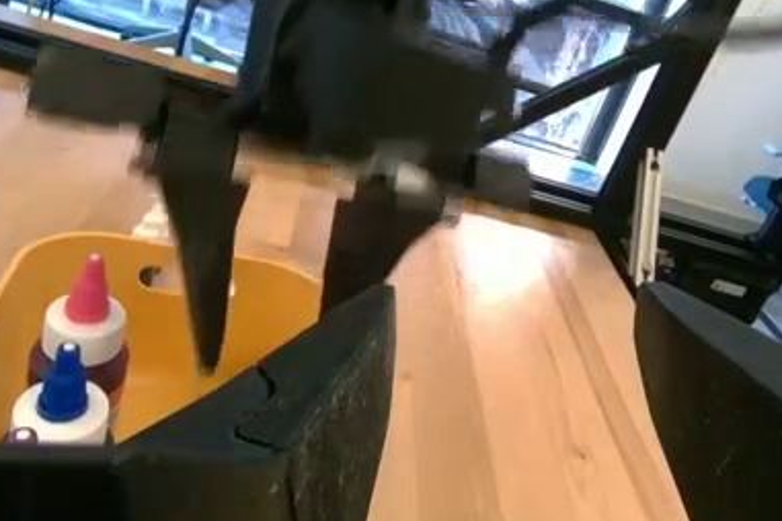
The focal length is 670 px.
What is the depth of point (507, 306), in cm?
54.2
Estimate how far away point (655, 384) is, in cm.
9.6
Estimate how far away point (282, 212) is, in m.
0.56
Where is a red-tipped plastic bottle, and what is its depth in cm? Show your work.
Location: (87, 314)
Edge pixels: (46, 316), (127, 347)
Size in the image = √((127 − 46)² + (347 − 316)²) = 87 px
Actual size ≈ 3.0 cm
Depth = focal length × actual size ÷ size in the image = 670 × 3.0 ÷ 87 = 23.1 cm
